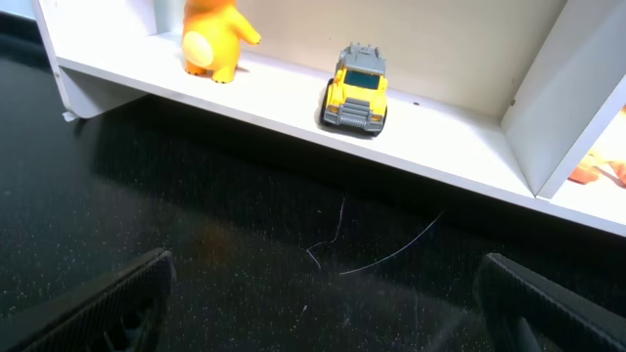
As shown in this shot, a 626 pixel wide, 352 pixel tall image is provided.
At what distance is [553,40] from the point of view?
0.34 meters

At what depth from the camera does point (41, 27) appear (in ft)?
1.18

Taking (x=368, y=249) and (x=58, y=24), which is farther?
(x=58, y=24)

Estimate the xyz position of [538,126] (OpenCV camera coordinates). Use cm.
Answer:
(23.3, -5.0, 31.5)

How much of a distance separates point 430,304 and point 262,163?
9.93 inches

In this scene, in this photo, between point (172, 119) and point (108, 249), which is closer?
point (108, 249)

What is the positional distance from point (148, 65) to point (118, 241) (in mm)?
226

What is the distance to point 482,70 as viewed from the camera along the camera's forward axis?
0.41 m

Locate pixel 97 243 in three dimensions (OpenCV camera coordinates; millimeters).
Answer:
(-182, 59, 273)

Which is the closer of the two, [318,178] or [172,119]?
[318,178]

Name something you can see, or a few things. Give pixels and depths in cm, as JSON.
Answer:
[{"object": "yellow truck", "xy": [357, 90], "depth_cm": 29.1}, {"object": "orange duck", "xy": [216, 36], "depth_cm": 34.3}]

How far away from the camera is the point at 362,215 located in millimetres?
360

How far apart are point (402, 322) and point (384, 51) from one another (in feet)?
1.12

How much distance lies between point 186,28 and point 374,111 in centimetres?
22.9

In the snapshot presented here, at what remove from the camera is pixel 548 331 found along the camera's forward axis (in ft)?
0.22

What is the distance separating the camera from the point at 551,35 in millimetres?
352

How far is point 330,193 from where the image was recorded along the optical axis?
38.4 cm

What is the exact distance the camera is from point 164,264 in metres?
0.10
